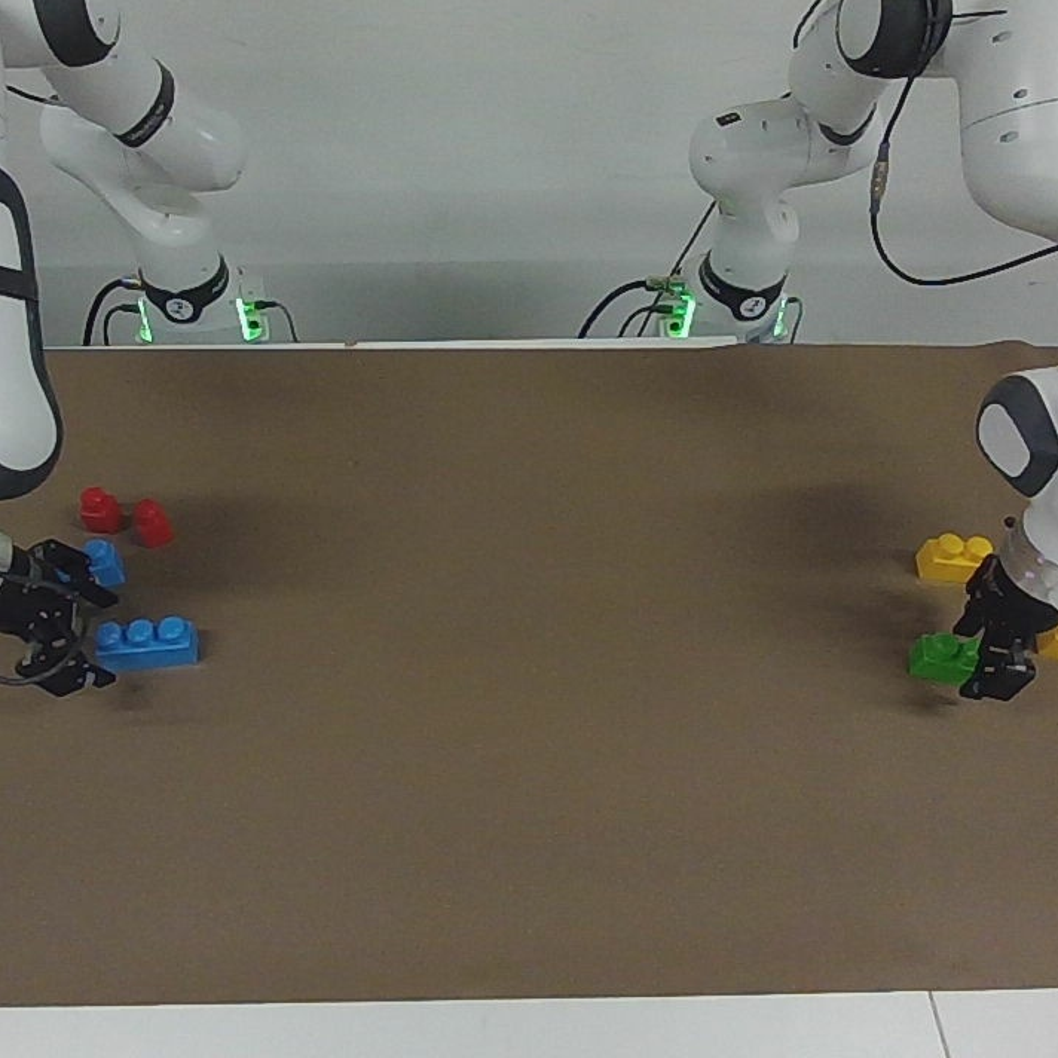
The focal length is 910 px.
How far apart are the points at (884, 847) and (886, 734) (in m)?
0.117
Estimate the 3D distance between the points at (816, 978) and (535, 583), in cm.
46.5
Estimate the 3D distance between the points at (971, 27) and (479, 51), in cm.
96.4
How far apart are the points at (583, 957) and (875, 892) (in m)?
0.279
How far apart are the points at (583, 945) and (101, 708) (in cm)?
52.5
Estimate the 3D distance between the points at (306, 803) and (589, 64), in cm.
131.0
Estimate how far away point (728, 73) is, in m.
1.596
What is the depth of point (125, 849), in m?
0.854
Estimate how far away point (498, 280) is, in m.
1.947
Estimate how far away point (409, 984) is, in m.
0.788
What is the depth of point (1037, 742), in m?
0.931
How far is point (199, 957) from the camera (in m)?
0.800
